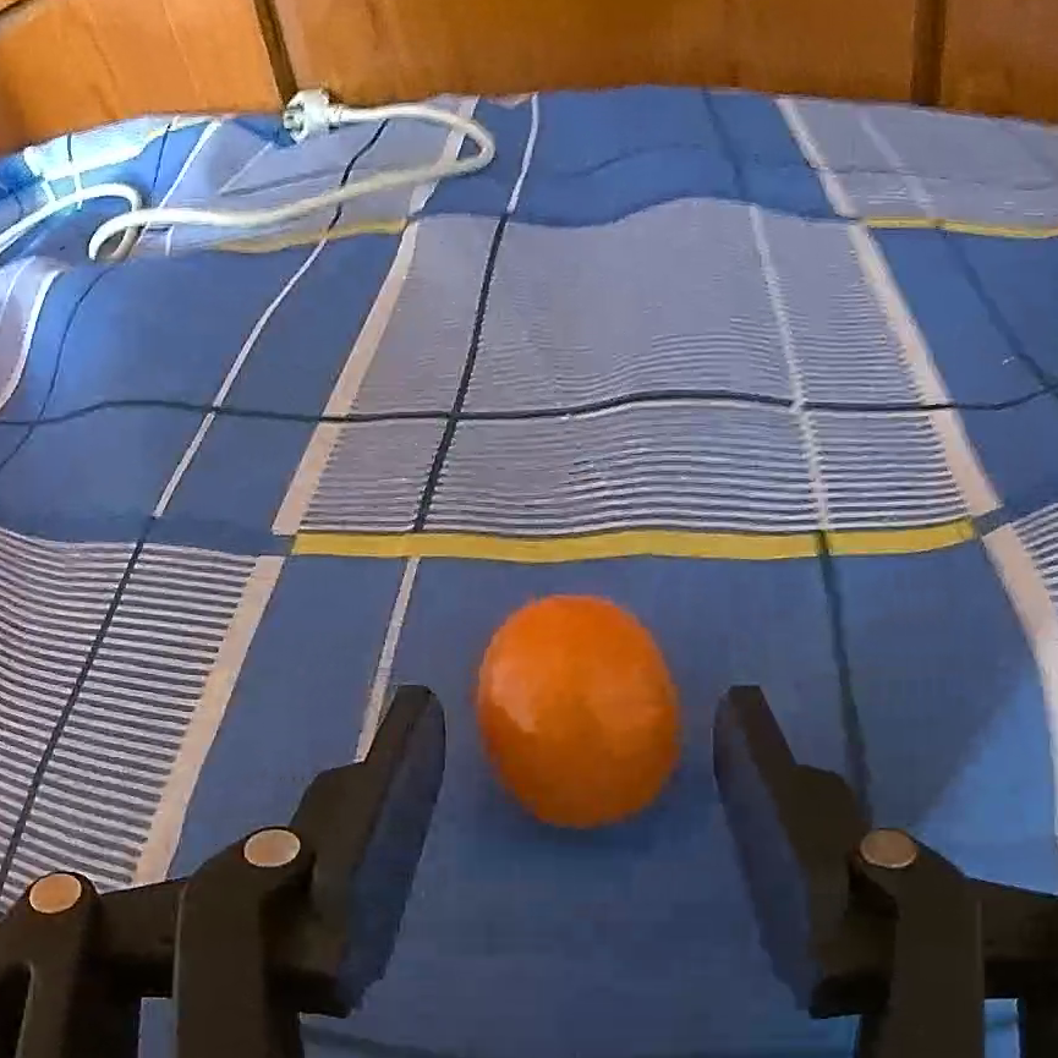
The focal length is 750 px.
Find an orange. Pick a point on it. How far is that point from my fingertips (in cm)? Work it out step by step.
Where the fingertips would meet: at (583, 708), depth ≈ 12.9 cm
Orange: at (579, 708), depth ≈ 11.1 cm
Forward = object depth − fingertip depth = 11.1 − 12.9 = -1.8 cm
Right of the fingertips ≈ -0.1 cm
Down from the fingertips ≈ -0.5 cm
Distance = √(forward² + right² + down²) = √((-1.8)² + (-0.1)² + (-0.5)²) = 1.9 cm
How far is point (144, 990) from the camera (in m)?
0.06
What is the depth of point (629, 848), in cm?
11.8
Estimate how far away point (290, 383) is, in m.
0.22
